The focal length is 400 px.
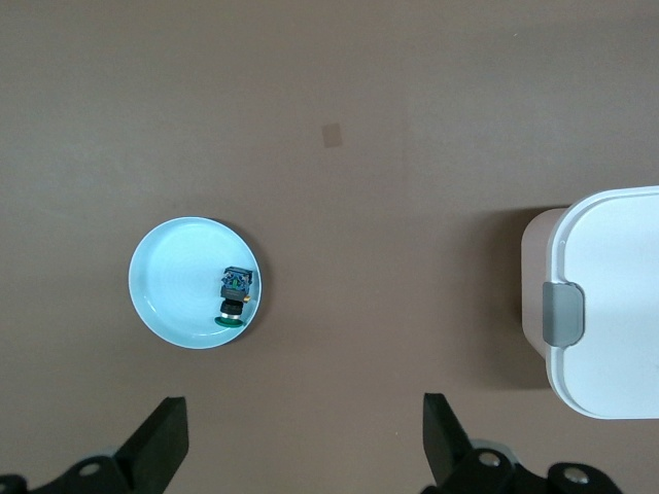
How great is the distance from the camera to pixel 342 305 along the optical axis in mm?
560

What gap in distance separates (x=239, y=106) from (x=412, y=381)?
45.0 centimetres

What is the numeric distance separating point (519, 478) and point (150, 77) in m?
0.597

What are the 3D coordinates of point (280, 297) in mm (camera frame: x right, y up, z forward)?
(-73, -65, 563)

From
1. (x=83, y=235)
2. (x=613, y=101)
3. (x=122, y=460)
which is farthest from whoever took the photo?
(x=83, y=235)

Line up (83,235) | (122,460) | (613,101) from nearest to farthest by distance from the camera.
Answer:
(122,460)
(613,101)
(83,235)

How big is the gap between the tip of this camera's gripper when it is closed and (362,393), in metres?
0.439

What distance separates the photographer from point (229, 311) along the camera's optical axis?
1.750 ft

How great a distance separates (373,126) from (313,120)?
0.079m

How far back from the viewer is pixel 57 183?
55.8 centimetres

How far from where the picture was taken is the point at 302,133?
1.744 feet

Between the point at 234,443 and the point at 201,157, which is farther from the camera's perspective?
the point at 234,443

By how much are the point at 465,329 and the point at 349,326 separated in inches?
6.39

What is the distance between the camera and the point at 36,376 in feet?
1.965

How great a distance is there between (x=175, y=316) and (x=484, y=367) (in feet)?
1.464

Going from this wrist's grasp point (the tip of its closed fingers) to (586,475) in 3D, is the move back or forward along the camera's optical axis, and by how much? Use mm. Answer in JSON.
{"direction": "back", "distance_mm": 71}

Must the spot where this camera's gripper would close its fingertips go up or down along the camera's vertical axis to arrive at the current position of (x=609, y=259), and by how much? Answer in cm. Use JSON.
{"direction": "up", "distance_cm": 5.4}

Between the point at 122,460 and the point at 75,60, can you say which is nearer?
the point at 122,460

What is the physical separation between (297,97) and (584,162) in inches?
15.22

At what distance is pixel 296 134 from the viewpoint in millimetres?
532

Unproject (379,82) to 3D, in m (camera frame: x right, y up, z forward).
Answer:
(0.061, 0.220, 0.518)

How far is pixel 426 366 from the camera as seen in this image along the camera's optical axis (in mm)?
565

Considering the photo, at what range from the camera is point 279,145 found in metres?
0.535

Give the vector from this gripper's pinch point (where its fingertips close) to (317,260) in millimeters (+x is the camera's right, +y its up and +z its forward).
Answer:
(-10, 49, 389)

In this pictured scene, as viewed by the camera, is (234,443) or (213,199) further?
(234,443)

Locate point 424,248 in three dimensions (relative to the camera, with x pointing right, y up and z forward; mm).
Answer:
(125, 4, 543)

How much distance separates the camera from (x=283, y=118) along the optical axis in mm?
530
